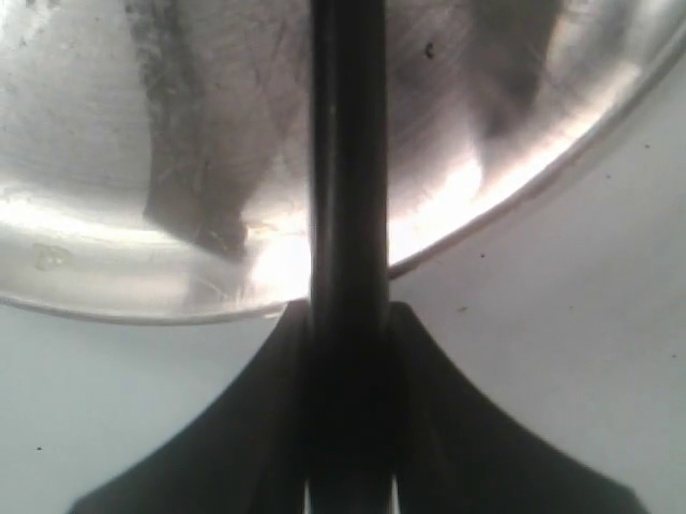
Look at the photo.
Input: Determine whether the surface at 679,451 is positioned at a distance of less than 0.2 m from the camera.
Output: yes
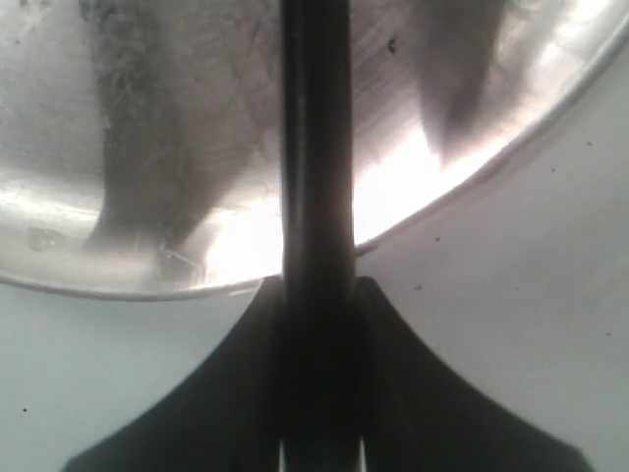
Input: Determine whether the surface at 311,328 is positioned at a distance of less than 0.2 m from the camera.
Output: yes
